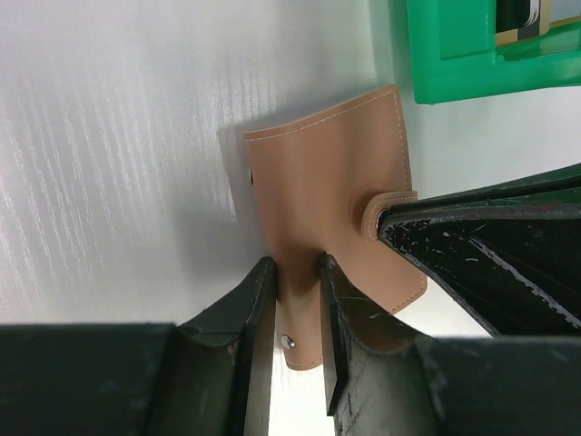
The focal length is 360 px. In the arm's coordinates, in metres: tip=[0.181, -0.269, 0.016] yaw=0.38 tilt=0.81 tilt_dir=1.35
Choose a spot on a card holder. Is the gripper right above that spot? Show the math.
Card holder: at (321, 167)
Going straight down, the gripper lands at: (297, 264)
Offset right in the picture ≈ 0.007 m
Offset up in the picture ≈ 0.040 m
Picture right, in the arm's axes = (cos(yaw), sin(yaw)) = (cos(0.38), sin(0.38)) = (0.929, 0.371)
Picture up, in the arm's axes = (-sin(yaw), cos(yaw)) = (-0.371, 0.929)
Move = offset right × picture right + offset up × picture up = 0.007 × (0.929, 0.371) + 0.040 × (-0.371, 0.929) = (-0.008, 0.040) m
New position = tip + move = (0.181, -0.269) + (-0.008, 0.040) = (0.173, -0.229) m
Length of the move = √((-0.008)² + 0.040²) = 0.041 m
Lined up (within 0.02 m)? 0.041 ≥ 0.02, so no
